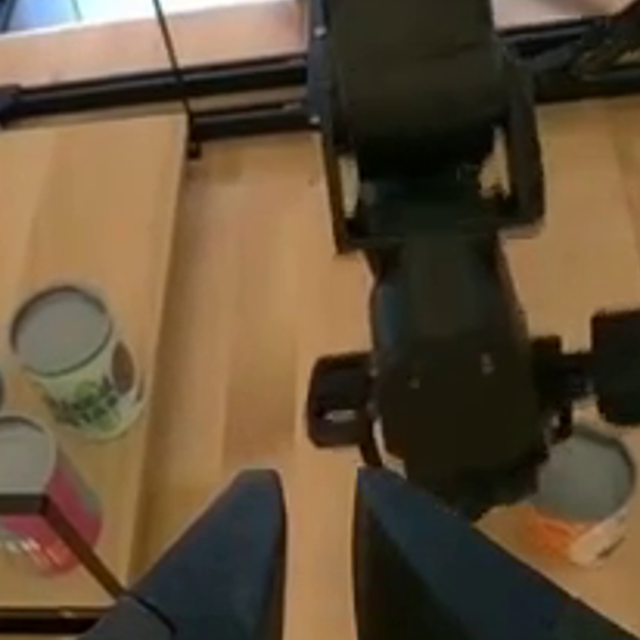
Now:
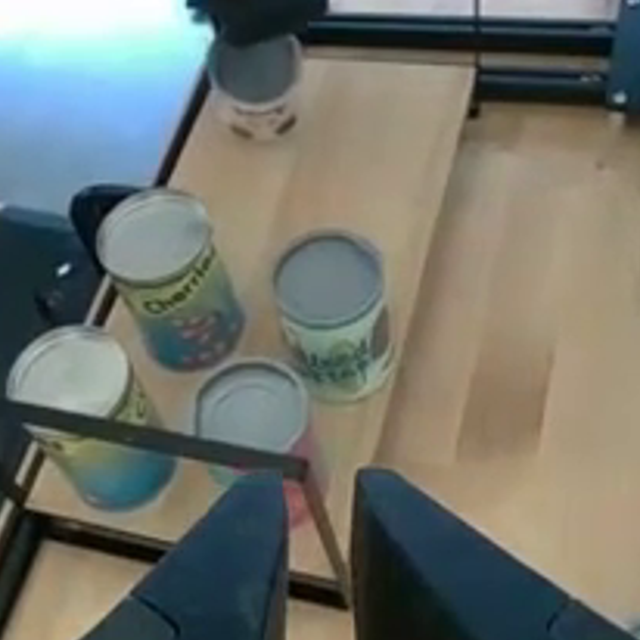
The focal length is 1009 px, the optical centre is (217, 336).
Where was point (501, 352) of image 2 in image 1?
[249, 367]
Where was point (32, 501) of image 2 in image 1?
out of view
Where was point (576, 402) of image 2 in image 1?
hidden
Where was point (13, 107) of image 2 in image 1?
out of view
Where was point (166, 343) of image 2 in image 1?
out of view
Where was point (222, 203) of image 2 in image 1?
out of view
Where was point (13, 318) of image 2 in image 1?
out of view
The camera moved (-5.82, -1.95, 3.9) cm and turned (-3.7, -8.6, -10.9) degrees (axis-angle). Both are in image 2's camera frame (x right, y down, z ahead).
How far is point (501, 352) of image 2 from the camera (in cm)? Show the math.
Same point in image 1: (249, 367)
Lens distortion: small
Without the rotation = (249, 367) rotated by (3.7, 8.6, 10.9) degrees = (401, 322)
Parallax in x = 401 - 501 = -100 px
Pixels from centre = 401 - 217 = 184 px
Depth = (focal length * move right - pixels from centre * move ahead) / parallax = (1009 * (-5.82) - 184 * 3.9) / (-100) = (-5872.38 - 717.6) / (-100) = -6589.98 / (-100) = 65.9 cm
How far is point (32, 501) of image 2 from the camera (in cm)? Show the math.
Same point in image 1: out of view, so can't triangulate
Depth by eye: about 62.9 cm
